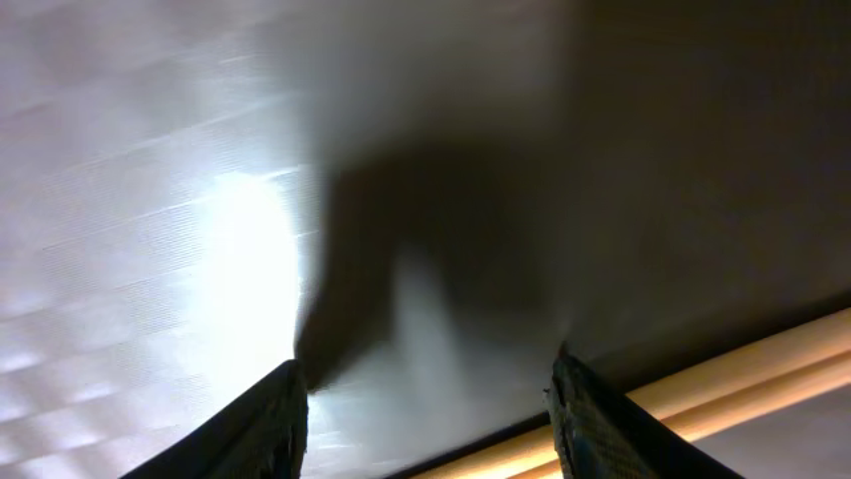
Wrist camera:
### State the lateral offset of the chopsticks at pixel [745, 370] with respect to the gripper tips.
Right by 0.070 metres.

